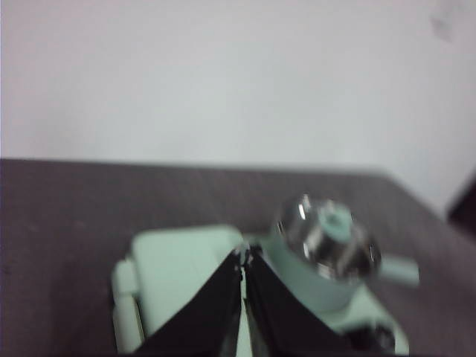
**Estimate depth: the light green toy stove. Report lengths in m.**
About 0.423 m.

